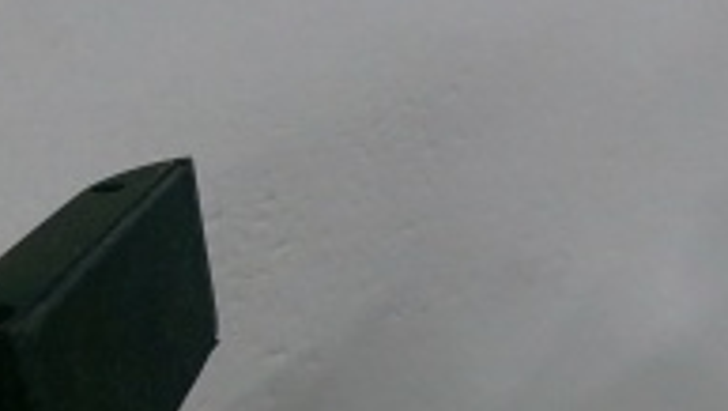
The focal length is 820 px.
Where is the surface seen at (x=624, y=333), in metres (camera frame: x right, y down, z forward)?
(0.038, 0.019, 0.116)

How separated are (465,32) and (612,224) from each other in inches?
1.88

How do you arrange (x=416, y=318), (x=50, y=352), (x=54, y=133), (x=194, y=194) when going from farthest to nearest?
1. (x=54, y=133)
2. (x=416, y=318)
3. (x=194, y=194)
4. (x=50, y=352)

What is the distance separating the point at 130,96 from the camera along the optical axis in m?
0.155

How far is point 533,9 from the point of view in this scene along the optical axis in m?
0.151

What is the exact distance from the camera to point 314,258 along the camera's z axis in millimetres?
132

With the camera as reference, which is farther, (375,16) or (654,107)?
(375,16)

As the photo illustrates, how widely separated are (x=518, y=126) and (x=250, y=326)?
55 millimetres

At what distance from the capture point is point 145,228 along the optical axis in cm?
9.0

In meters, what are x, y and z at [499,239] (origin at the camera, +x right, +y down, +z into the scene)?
(0.022, 0.005, 0.128)

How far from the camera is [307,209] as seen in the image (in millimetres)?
136

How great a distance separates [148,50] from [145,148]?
2.3 cm

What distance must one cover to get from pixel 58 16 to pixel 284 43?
0.046 m

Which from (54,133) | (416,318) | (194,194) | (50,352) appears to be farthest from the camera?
(54,133)

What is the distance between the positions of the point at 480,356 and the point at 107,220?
2.24 inches

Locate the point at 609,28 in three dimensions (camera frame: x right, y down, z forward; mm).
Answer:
(45, -33, 146)

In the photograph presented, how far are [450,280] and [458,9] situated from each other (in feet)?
0.186

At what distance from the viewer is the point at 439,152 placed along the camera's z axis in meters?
0.138

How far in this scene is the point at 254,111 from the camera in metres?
0.149

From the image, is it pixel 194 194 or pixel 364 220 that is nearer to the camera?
pixel 194 194

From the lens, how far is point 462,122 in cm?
14.1

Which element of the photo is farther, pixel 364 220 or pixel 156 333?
pixel 364 220

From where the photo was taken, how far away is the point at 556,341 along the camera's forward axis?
0.386 ft
